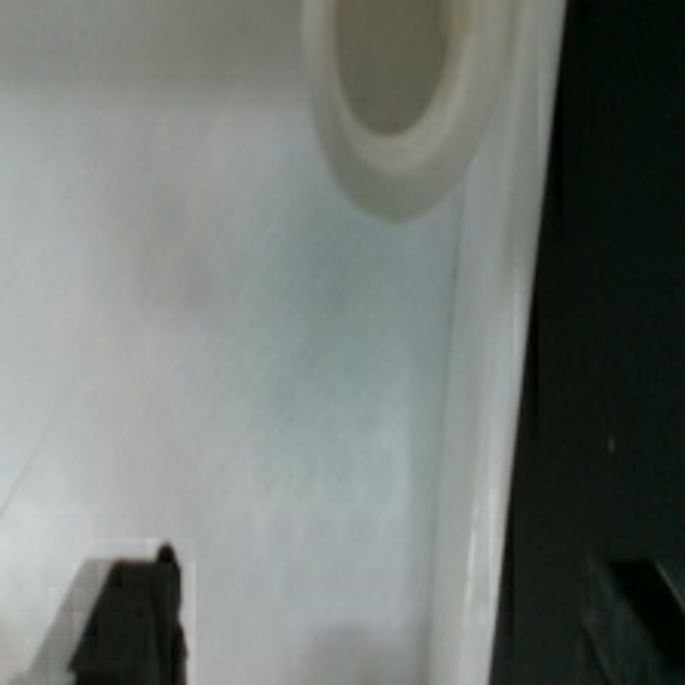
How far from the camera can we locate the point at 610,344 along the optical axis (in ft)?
0.38

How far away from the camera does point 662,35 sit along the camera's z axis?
0.10 metres

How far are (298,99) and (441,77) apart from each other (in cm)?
3.0

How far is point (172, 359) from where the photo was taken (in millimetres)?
112

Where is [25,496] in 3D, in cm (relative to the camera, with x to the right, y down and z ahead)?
(-7.8, 2.2, 11.7)

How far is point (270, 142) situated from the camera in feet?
0.34

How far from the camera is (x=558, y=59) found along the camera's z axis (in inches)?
4.06

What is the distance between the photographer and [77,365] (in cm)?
11.1

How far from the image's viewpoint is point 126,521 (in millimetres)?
120

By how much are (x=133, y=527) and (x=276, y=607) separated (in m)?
0.04

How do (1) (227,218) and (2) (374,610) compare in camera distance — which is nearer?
(1) (227,218)

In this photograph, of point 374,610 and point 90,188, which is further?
point 374,610

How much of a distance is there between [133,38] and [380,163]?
53 millimetres

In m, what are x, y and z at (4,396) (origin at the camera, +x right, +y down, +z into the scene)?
(-0.079, 0.008, 0.112)

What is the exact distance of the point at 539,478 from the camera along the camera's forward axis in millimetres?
123

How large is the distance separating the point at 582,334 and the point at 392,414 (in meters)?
0.05

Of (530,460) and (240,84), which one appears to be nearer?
(240,84)

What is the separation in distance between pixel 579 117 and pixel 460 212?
28 mm

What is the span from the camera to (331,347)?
113mm

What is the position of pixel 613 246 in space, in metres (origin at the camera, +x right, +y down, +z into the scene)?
(0.061, -0.012, 0.112)

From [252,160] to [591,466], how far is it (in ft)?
0.31
